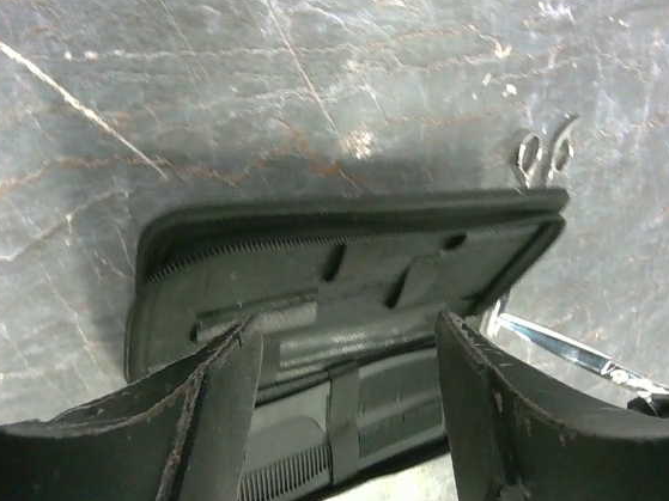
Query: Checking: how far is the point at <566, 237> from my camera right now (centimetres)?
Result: 36.3 cm
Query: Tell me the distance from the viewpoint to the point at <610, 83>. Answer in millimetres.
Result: 338 mm
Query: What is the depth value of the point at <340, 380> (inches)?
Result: 10.4 in
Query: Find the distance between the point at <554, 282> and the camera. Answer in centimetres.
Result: 37.3 cm
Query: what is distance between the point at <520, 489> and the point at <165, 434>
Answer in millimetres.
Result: 57 mm
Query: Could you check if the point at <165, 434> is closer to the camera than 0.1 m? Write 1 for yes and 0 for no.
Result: 1
